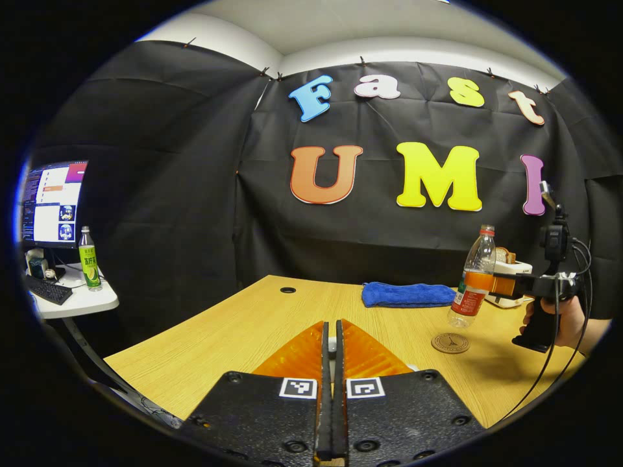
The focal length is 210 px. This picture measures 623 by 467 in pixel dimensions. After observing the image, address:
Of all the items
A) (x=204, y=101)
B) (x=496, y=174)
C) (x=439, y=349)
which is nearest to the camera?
(x=439, y=349)

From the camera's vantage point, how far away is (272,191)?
890 millimetres

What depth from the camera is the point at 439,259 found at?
0.65 metres

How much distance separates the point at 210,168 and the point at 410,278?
976 millimetres

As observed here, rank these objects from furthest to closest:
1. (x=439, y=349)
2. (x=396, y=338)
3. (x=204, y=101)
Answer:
(x=204, y=101) > (x=396, y=338) > (x=439, y=349)

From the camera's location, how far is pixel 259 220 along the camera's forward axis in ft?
3.03

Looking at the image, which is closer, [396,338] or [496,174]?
[396,338]

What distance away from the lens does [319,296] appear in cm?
62.6

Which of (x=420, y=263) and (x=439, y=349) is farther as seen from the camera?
(x=420, y=263)

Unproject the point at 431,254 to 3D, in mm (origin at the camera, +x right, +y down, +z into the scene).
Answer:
(434, 86, 658)

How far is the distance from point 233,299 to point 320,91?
1.16 m

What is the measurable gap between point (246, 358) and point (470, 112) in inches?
49.35

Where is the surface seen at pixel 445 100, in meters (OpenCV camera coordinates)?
(0.604, -0.734, 0.629)

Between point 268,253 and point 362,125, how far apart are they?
0.79 meters

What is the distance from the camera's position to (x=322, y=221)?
810 millimetres

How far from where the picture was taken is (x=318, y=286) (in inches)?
28.50

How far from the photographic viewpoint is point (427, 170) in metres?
0.67

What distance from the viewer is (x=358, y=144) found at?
0.80m

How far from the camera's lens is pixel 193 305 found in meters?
0.74

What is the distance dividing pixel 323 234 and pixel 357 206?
0.587 feet

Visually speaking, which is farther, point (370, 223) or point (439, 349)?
point (370, 223)

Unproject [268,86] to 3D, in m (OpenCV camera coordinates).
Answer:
(-0.300, -1.039, 0.970)

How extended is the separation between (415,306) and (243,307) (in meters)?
0.49
